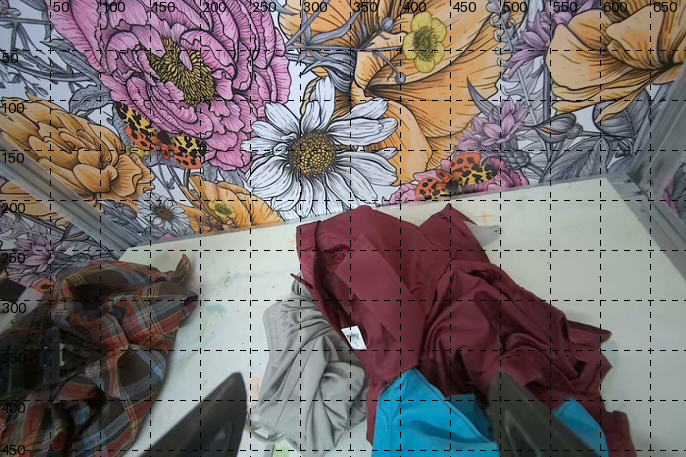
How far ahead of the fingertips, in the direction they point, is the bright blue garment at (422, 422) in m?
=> Still 0.062m.
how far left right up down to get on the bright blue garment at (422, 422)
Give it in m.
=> The offset is 0.045m right and 0.130m down.
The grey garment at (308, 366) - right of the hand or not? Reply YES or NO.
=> NO.
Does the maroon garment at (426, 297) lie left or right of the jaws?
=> right
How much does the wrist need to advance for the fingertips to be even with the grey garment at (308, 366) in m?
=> About 0.150m along the axis.
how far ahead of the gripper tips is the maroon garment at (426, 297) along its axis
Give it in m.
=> About 0.172m.
